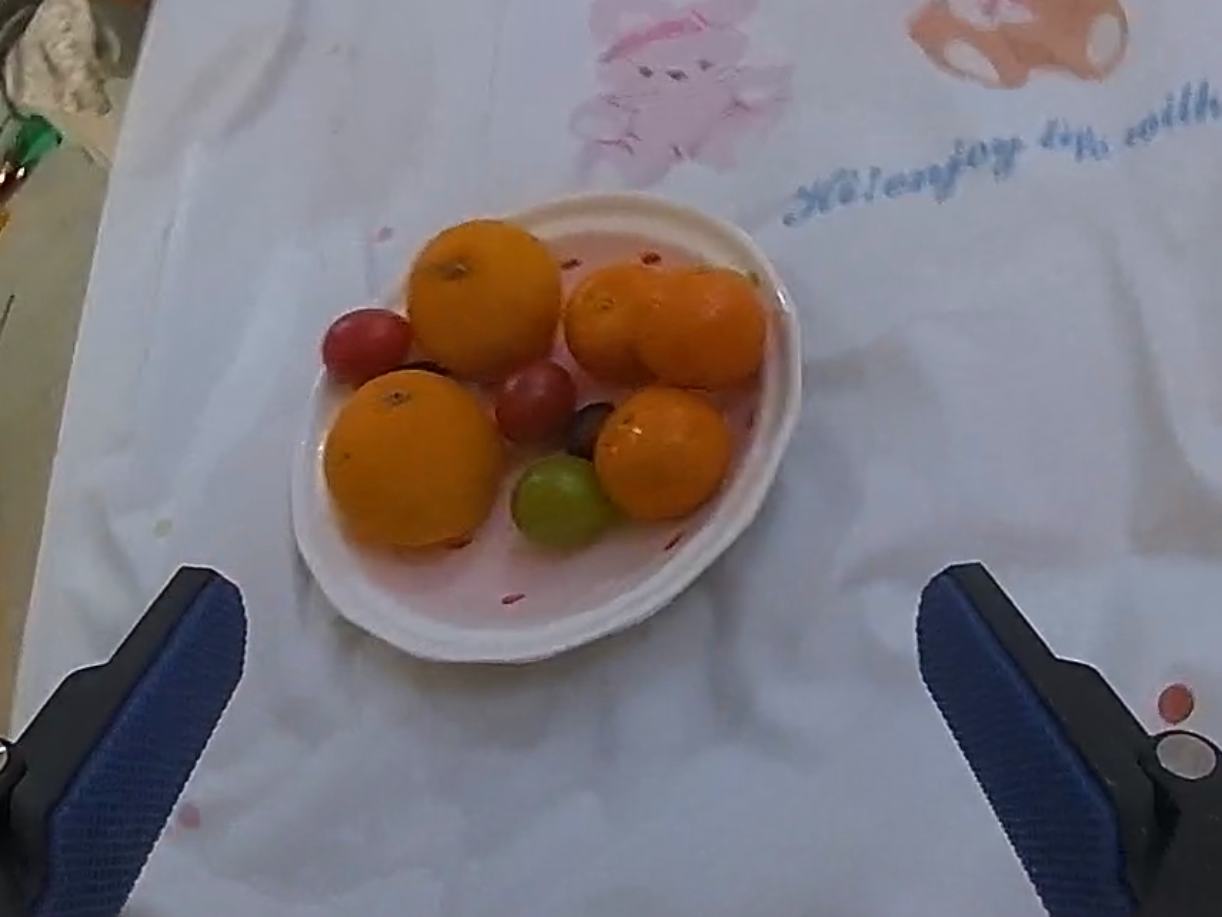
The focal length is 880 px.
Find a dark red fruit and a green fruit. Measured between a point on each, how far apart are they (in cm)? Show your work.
Dark red fruit: pixel (366, 344), depth ≈ 34.0 cm
Green fruit: pixel (563, 506), depth ≈ 28.4 cm
Offset in the image plane ≈ 9.4 cm
Depth offset = 34.0 − 28.4 = 5.6 cm
Total distance = √(offset in the image plane² + depth offset²) = √(9.4² + 5.6²) = 10.9 cm
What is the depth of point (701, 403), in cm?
27.6
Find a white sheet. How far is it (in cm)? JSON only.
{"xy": [1142, 352], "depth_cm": 23.8}
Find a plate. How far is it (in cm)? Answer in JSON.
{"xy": [500, 596], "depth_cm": 28.9}
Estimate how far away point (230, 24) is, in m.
0.529
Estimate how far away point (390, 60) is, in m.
0.507
